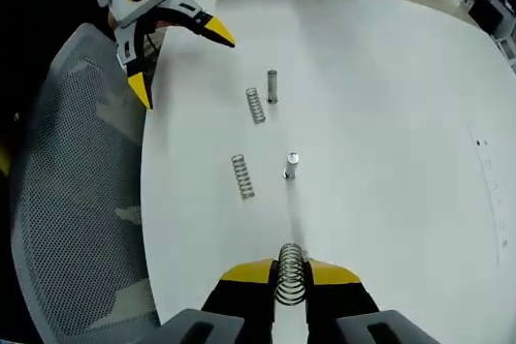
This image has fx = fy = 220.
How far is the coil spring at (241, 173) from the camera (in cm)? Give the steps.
Physical size ≈ 5.4 cm
Edge pixels: (236, 155), (248, 197)
Size in the image = √((248 − 236)² + (197 − 155)²) = 44 px
Depth = focal length × physical size ÷ size in the image = 220 × 5.4 ÷ 44 = 27.0 cm
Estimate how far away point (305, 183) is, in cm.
26.6
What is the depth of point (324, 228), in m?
0.250
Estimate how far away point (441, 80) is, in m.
0.349
